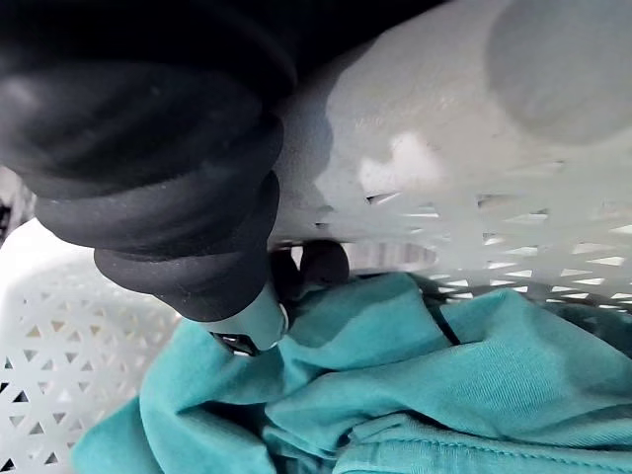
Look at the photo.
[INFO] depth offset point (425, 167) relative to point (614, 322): -5.1 cm.
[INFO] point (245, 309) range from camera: 8.0 cm.
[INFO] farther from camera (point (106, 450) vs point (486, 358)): Point (106, 450).
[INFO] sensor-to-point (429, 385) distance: 10.0 cm.
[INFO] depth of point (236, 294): 6.9 cm.
